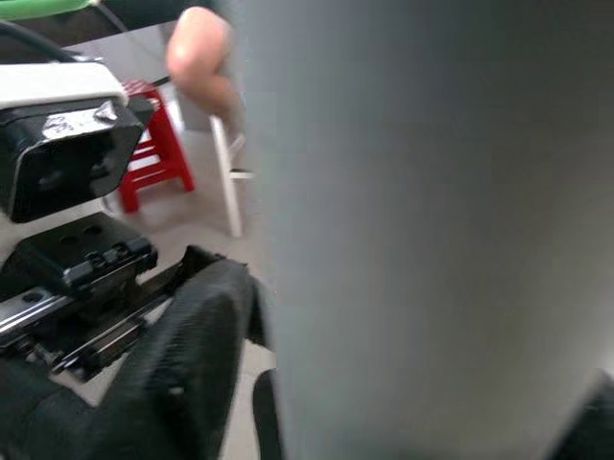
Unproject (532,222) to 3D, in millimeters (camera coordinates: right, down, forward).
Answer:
(28, 0, 49)

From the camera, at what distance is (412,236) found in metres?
0.050

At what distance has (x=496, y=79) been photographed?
4.2 cm

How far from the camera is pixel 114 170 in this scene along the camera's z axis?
0.455ft

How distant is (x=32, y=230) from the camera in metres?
0.136

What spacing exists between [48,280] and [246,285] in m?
0.083

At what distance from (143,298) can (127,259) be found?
0.024 meters

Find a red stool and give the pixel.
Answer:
(154, 154)

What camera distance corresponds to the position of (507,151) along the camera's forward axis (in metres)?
0.045

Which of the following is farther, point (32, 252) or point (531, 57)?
point (32, 252)

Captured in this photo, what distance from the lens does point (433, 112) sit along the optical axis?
4.4cm

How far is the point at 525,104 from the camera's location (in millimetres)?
43

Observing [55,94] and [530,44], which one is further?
[55,94]

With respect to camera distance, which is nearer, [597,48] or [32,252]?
[597,48]

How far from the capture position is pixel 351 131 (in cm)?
4.6

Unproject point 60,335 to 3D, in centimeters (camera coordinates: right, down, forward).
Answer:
(-8.8, 3.9, 13.4)

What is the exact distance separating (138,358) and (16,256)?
10.0cm
